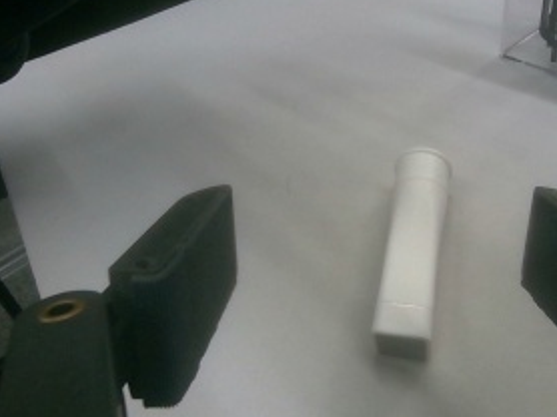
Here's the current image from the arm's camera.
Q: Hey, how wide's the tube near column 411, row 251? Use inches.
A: 0.8
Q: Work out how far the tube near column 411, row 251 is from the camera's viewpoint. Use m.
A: 0.162
